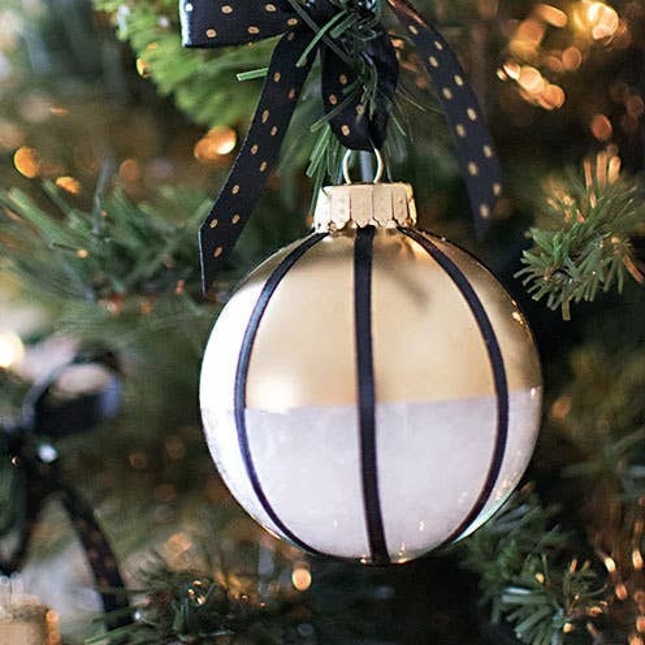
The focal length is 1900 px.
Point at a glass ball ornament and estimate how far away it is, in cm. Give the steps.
Position in the image: (369, 384)
Endpoints: (364, 184), (375, 561)
Size in the image = √((375 - 364)² + (561 - 184)²) = 377 px
Actual size ≈ 7.3 cm
Distance from the camera = focal length × actual size / size in the image = 1900 × 7.3 / 377 = 36.8 cm
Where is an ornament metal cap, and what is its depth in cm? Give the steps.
Position in the image: (364, 206)
Endpoints: (315, 210), (414, 202)
Size in the image = √((414 - 315)² + (210 - 202)²) = 99 px
Actual size ≈ 2.0 cm
Distance from the camera = focal length × actual size / size in the image = 1900 × 2.0 / 99 = 38.4 cm
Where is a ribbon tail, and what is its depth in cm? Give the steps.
Position in the image: (255, 151)
Endpoints: (203, 289), (304, 26)
Size in the image = √((304 - 203)² + (289 - 26)²) = 282 px
Actual size ≈ 5.7 cm
Distance from the camera = focal length × actual size / size in the image = 1900 × 5.7 / 282 = 38.4 cm
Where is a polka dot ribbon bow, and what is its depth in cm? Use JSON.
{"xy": [340, 64], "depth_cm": 39.1}
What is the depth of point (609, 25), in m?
0.47
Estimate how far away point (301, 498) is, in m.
0.37
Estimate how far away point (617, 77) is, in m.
0.48
